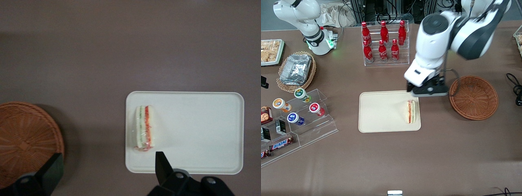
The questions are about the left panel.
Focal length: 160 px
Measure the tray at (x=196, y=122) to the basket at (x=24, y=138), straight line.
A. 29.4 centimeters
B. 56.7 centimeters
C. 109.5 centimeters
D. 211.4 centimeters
B. 56.7 centimeters
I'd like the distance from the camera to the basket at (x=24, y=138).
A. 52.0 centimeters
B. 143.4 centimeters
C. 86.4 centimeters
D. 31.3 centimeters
A. 52.0 centimeters
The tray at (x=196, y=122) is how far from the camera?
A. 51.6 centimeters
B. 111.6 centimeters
A. 51.6 centimeters
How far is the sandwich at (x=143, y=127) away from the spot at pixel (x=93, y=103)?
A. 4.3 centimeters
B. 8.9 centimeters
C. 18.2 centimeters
C. 18.2 centimeters
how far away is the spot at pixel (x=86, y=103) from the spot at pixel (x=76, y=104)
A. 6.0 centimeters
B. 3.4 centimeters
B. 3.4 centimeters
